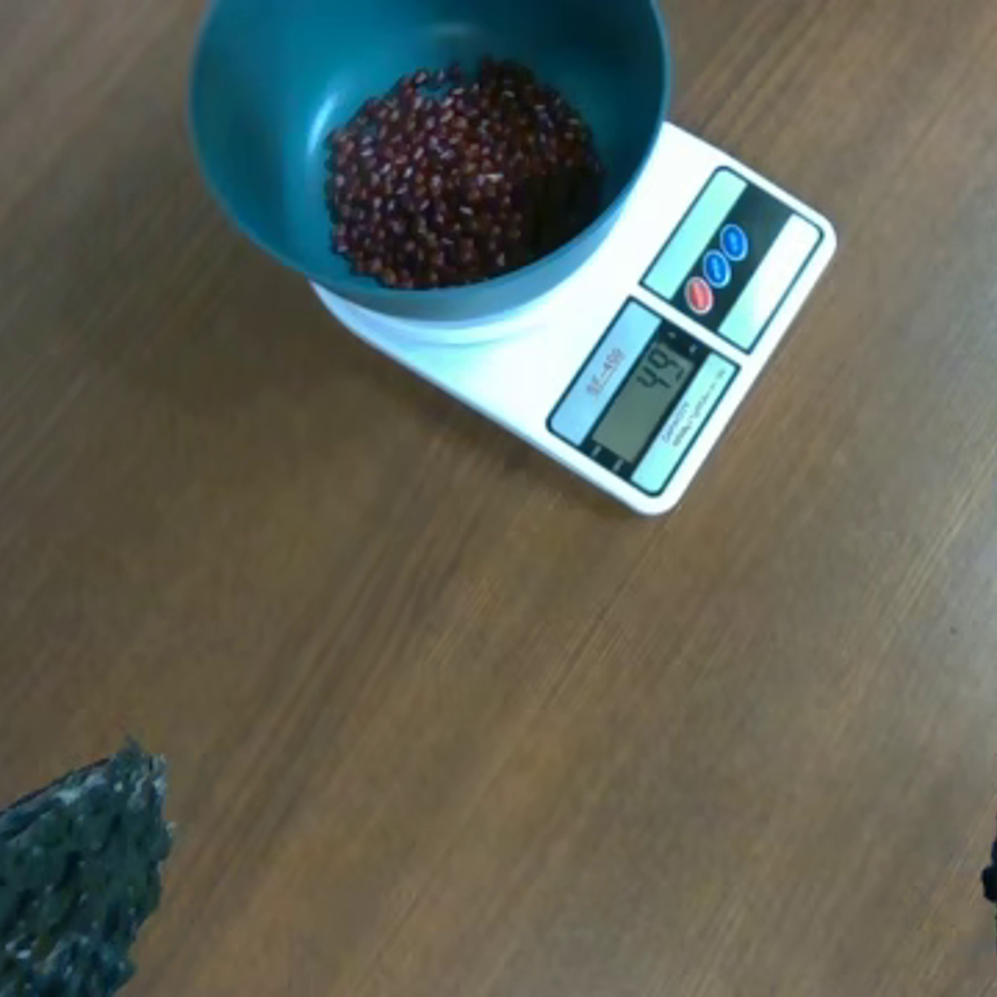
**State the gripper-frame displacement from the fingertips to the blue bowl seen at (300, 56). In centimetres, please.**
left 11.7, up 7.4, forward 32.5

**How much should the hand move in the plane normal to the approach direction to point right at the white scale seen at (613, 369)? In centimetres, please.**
right 0.7, down 4.4

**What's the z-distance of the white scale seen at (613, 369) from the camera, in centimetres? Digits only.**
37.4

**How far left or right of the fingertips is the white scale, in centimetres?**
right 0.7

